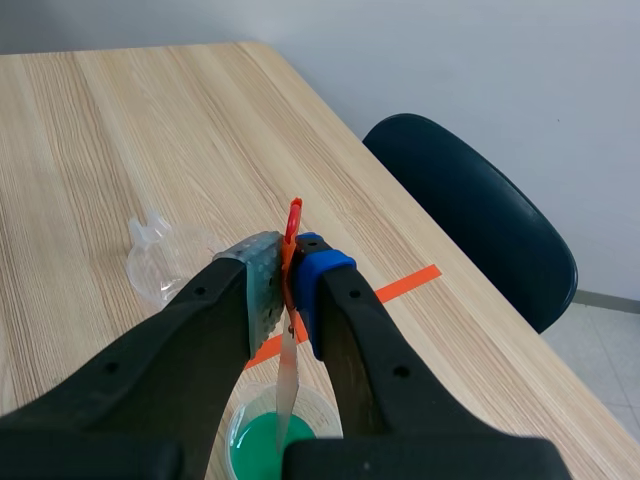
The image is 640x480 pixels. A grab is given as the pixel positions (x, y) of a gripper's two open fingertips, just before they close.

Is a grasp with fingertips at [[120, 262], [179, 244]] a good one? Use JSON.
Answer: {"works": true}

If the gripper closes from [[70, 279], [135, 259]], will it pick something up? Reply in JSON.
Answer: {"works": false, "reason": "finger_hits_object"}

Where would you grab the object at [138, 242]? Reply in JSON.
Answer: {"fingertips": [[121, 234], [169, 257]]}

